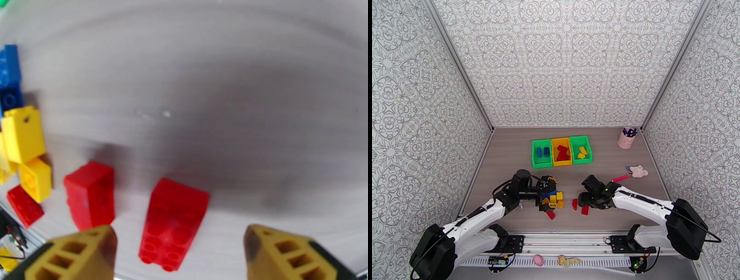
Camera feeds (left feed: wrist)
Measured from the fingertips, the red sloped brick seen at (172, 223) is 13 millimeters away.
